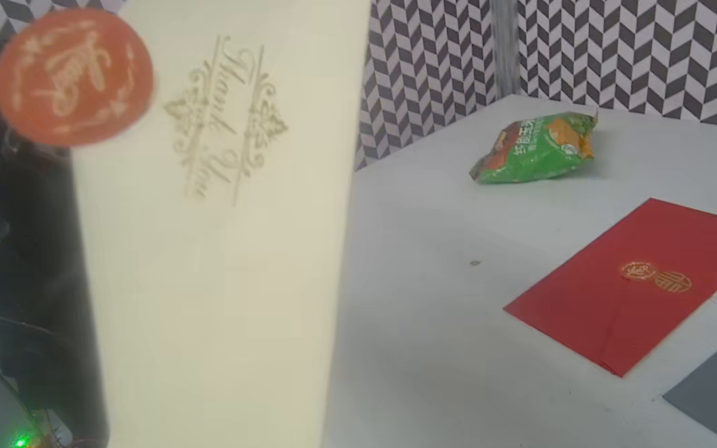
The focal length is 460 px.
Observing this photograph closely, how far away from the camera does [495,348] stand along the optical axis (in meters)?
0.378

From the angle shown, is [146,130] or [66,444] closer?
[146,130]

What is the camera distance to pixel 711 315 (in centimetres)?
36.5

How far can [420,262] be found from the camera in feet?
1.636

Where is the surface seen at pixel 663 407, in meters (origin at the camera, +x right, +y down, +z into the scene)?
(0.198, 0.114, 0.308)

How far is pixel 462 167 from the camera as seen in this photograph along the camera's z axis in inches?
26.83

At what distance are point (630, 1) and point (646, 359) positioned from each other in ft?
1.625

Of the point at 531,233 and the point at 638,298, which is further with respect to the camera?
the point at 531,233

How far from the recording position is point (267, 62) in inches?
3.12

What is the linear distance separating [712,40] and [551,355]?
455mm

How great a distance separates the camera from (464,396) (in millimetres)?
343

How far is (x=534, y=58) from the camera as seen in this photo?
81.3 centimetres

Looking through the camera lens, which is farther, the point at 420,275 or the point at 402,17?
the point at 402,17

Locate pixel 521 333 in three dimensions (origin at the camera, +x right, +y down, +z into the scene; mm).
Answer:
(134, 87, 387)

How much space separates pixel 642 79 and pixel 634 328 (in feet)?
1.414

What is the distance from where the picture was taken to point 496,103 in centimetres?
86.8

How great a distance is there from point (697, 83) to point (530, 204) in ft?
0.875
